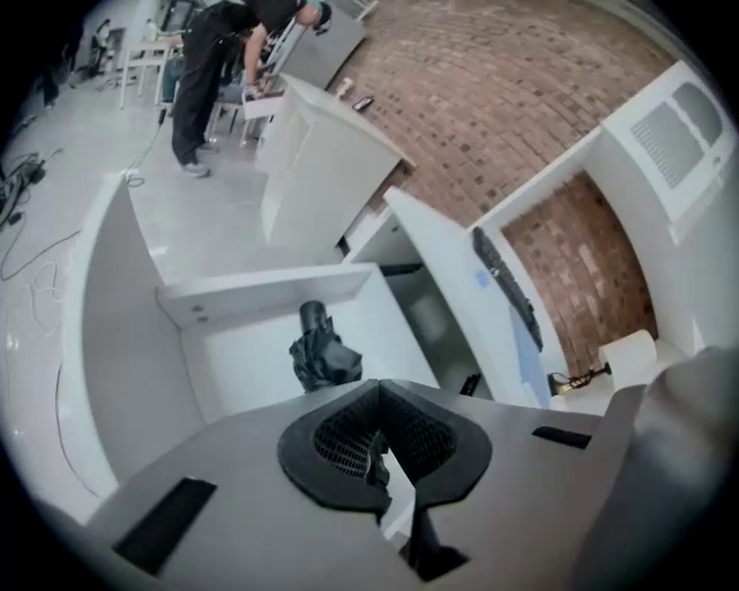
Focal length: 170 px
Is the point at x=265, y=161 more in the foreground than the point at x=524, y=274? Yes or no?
No
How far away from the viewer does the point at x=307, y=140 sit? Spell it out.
Nineteen inches
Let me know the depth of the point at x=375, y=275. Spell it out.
Twelve inches
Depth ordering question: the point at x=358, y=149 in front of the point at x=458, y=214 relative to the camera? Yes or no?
Yes
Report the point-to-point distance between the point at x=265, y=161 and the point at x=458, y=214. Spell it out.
Fifty-seven inches
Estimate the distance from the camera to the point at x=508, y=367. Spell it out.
Seven inches
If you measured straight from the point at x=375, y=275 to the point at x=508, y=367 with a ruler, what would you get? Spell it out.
Ten inches
